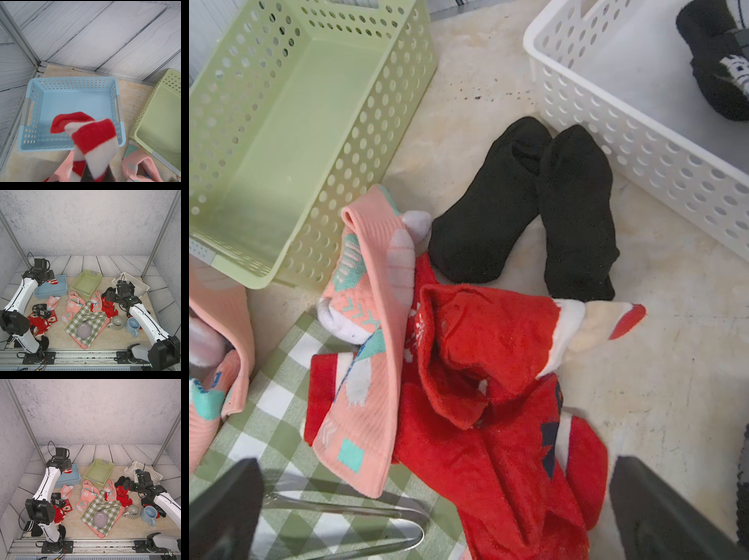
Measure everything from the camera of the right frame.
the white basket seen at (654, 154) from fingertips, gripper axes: right 144 mm, up 40 mm, forward 186 mm
